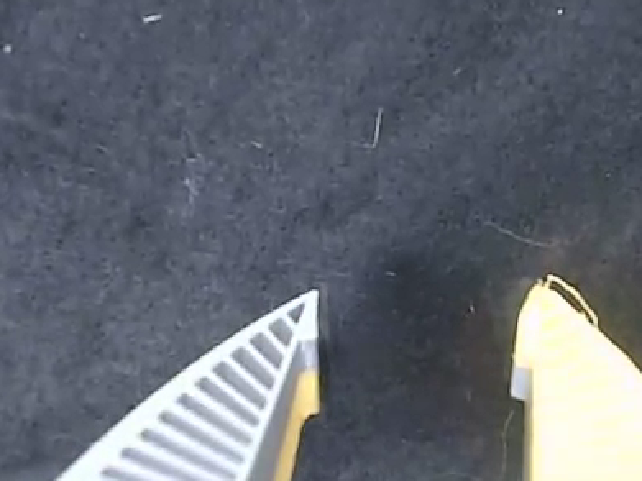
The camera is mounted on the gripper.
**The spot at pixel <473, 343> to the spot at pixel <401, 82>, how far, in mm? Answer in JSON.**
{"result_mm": 51}

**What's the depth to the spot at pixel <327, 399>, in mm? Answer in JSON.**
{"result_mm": 146}

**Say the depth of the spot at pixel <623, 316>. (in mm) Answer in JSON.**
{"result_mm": 136}

